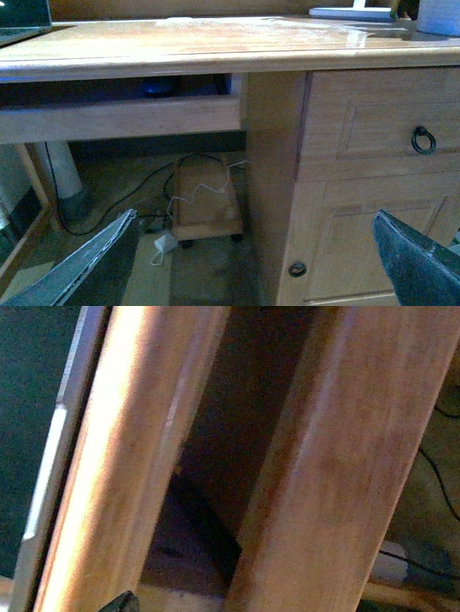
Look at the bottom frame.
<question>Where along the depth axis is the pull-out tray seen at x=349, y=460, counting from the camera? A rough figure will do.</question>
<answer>roughly 6 in</answer>
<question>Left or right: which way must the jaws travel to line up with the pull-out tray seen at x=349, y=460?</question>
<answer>right</answer>
